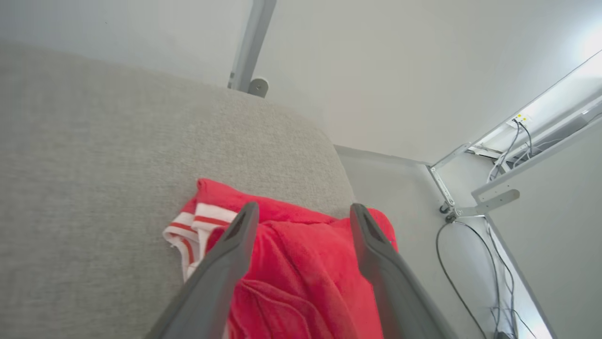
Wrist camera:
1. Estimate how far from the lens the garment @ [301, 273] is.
Looks like 147 mm.
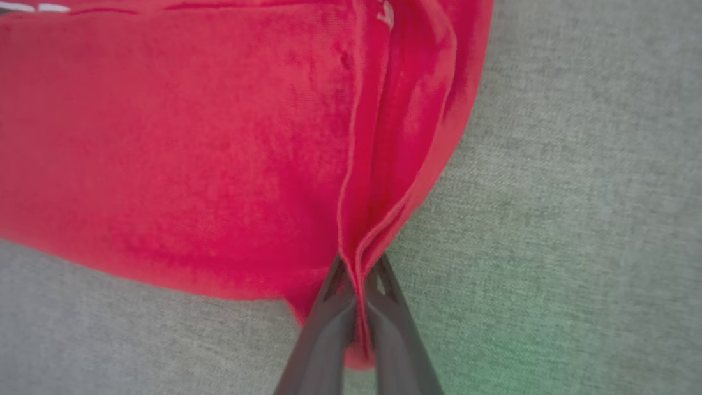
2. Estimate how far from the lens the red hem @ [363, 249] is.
Looks like 87 mm.
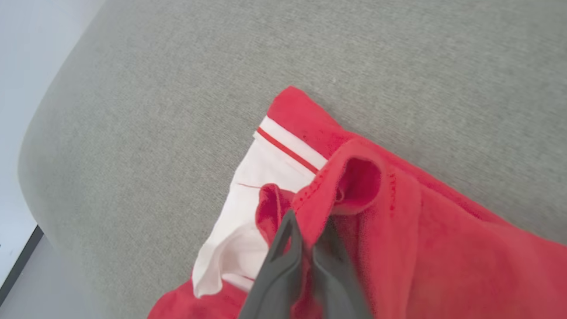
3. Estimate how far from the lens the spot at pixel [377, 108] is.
Looks like 189 mm.
